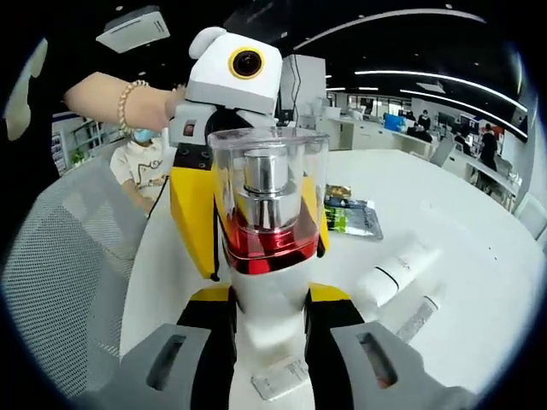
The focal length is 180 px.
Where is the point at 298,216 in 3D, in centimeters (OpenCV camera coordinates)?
(1.0, 0.4, 6.6)

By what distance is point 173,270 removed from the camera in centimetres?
20.8

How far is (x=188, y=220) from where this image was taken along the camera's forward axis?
7.6 centimetres

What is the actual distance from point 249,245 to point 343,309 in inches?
2.27

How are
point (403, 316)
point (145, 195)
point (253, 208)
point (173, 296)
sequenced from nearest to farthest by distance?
point (253, 208) → point (403, 316) → point (173, 296) → point (145, 195)

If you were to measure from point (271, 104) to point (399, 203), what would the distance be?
35.2 centimetres

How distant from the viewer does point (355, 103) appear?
4538mm

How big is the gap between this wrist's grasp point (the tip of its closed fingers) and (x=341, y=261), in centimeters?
11.9

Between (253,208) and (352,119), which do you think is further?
(352,119)

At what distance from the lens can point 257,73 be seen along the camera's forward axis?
115 millimetres

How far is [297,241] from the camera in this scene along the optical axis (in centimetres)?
6.8

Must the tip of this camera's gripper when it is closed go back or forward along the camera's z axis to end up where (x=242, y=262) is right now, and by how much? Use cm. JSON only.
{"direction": "back", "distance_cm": 6.1}

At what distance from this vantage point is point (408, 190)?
0.386 meters

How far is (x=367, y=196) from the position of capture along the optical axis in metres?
0.361

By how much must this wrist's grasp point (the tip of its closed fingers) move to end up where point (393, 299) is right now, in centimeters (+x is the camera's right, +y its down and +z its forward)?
(12.8, 5.2, 2.3)

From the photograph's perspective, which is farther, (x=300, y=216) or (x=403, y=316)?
(x=403, y=316)

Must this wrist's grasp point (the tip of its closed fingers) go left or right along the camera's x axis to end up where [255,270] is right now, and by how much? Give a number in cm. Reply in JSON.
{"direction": "left", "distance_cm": 1.7}

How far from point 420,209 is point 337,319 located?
387mm

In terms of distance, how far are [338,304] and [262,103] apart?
6.25 inches

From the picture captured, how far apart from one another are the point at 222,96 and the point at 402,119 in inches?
110.53

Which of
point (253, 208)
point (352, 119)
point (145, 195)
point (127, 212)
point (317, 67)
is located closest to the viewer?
point (253, 208)

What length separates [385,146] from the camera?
209.8cm

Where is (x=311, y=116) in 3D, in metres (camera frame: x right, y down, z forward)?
(0.897, -1.975, 3.592)

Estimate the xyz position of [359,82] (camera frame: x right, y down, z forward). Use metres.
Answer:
(2.725, -3.807, 4.123)

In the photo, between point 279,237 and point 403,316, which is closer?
point 279,237

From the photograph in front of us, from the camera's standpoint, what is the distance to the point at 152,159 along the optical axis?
0.724 metres

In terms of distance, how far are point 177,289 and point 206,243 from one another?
0.161 meters
